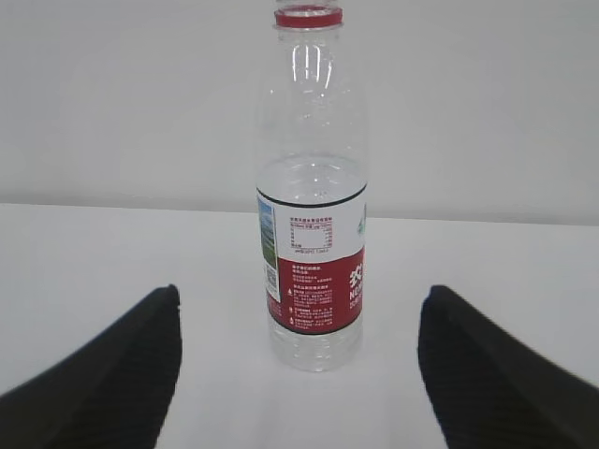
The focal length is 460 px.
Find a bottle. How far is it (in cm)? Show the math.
Pixel: (311, 142)
Opposite edges: (256, 185), (365, 185)
Size in pixels = 365 - 256 = 109 px
Actual size ≈ 5.7 cm
Depth = focal length · actual size / size in pixels = 460 · 5.7 / 109 = 24.1 cm
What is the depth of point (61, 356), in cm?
31.2
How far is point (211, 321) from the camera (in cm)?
33.5
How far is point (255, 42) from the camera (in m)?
0.396
